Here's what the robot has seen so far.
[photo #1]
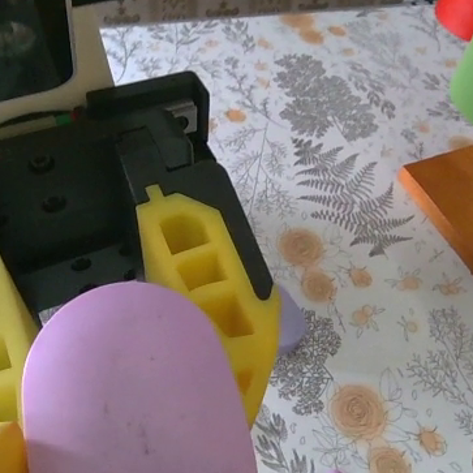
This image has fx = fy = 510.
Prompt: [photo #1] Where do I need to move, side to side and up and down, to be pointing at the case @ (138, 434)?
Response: 2.0 cm to the left and 0.4 cm up

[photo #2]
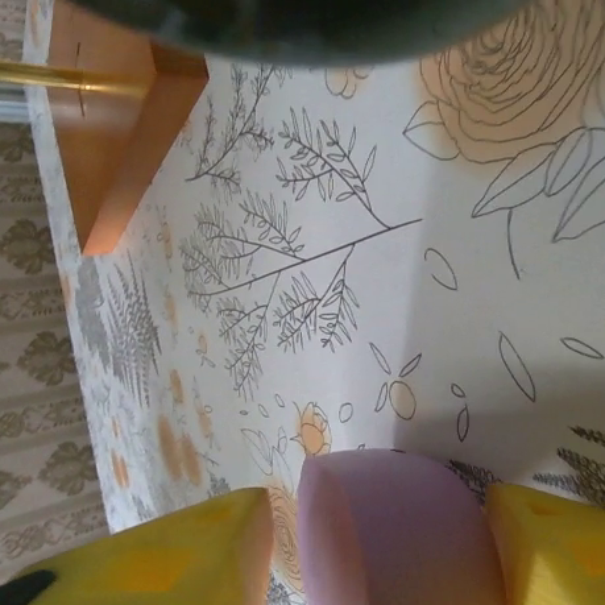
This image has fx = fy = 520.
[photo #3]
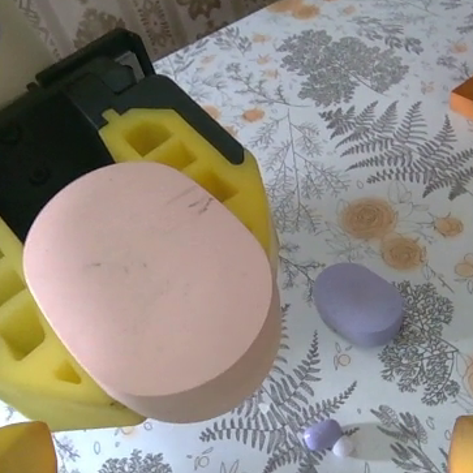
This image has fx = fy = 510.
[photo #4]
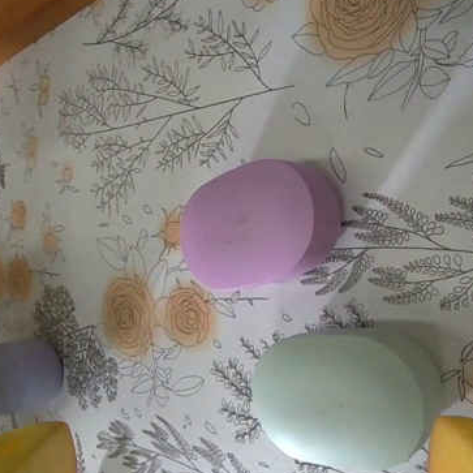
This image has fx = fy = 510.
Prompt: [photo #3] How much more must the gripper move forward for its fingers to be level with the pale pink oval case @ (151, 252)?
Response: 1.9 cm

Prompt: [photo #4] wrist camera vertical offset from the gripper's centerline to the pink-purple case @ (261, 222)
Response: 1.0 cm up

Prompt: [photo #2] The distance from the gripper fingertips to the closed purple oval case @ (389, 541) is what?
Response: 0.7 cm

